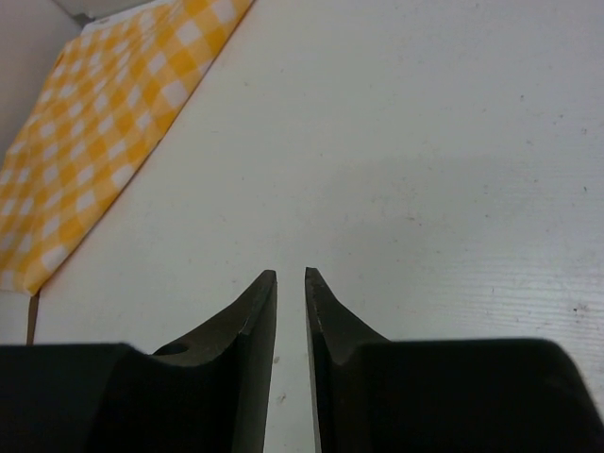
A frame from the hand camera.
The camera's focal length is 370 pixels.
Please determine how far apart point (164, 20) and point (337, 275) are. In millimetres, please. approx. 417 millimetres
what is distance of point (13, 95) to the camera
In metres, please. approx. 0.643 metres
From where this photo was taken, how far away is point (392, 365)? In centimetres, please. approx. 3.2 centimetres
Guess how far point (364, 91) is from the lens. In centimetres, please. approx. 33.0 centimetres
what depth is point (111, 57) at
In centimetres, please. approx. 56.6 centimetres
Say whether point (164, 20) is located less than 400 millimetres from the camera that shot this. no
